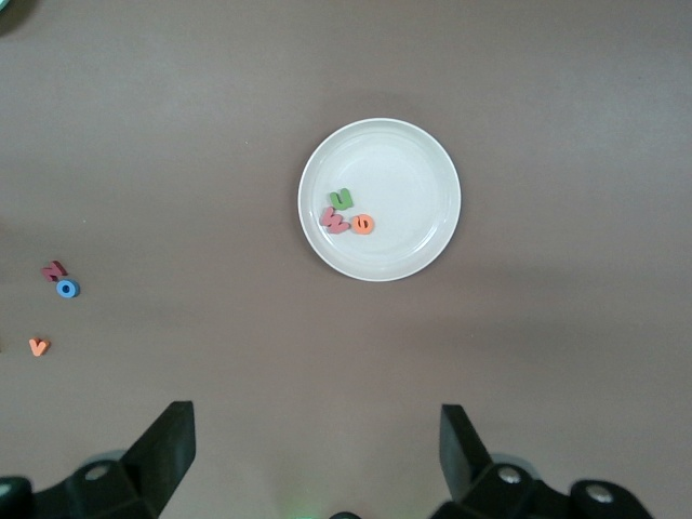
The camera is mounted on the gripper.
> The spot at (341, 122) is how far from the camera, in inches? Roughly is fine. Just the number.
20
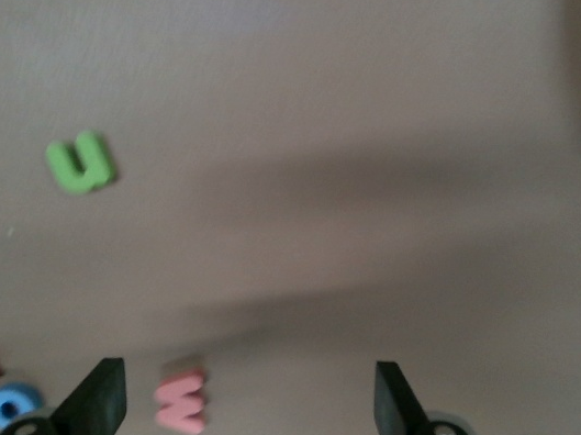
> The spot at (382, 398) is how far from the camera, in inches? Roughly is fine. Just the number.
5
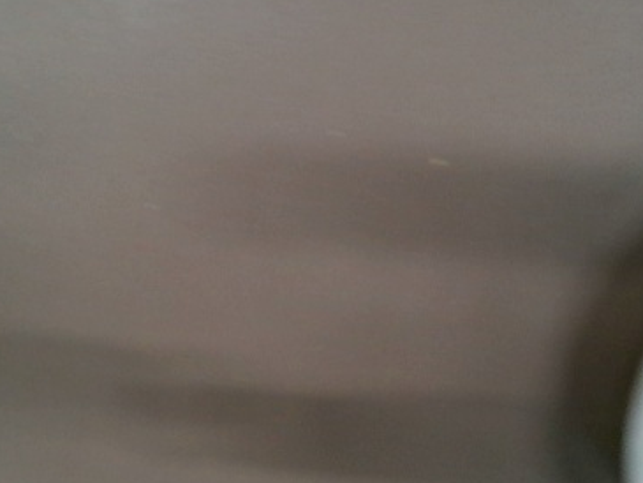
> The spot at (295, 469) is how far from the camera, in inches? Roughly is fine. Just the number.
10
